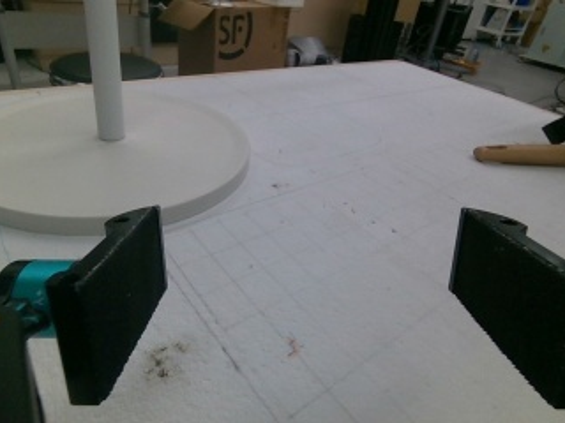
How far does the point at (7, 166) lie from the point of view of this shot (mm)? ~236 millimetres
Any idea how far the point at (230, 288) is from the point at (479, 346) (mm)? ~126 millimetres
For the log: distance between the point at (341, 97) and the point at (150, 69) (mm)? ~837 millimetres
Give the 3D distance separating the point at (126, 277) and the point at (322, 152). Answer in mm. ~279 millimetres
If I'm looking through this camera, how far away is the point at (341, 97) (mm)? ~477 millimetres
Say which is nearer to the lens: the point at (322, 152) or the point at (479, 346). the point at (479, 346)
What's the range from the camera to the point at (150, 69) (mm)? ~1117 millimetres
